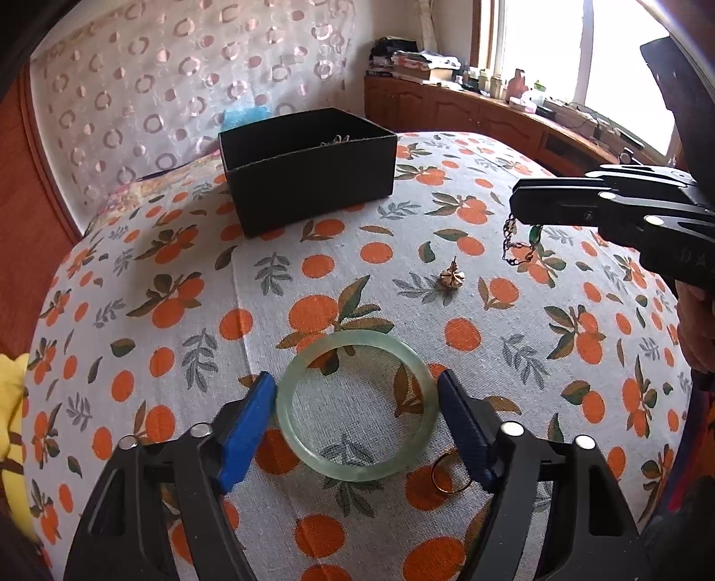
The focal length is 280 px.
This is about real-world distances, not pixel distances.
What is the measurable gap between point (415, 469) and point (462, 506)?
1.12 inches

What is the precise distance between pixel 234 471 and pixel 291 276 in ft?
0.39

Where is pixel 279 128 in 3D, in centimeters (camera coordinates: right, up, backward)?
(-8.1, 18.2, -23.5)

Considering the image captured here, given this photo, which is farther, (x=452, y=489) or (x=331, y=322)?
(x=331, y=322)

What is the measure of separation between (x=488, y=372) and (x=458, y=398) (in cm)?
4.7

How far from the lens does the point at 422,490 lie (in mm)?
94

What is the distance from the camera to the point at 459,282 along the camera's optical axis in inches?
6.18

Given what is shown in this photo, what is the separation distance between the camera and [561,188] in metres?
0.09

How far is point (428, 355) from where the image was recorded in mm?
134

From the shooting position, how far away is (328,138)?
0.26m

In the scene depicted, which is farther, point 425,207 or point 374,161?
point 425,207

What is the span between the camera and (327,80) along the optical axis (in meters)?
1.54

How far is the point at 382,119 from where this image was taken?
1773 mm

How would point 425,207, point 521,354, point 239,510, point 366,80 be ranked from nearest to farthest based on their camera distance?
point 239,510 < point 521,354 < point 425,207 < point 366,80

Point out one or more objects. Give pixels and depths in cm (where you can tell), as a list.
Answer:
- small gold earring [450, 279]: 15.9 cm
- gold ring [449, 474]
- pale green jade bangle [355, 405]
- wooden cabinet [469, 112]: 113.4 cm

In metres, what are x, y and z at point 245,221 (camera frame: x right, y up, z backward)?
(-0.079, 0.058, -0.176)

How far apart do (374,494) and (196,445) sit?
0.237 ft

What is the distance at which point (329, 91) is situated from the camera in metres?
1.61
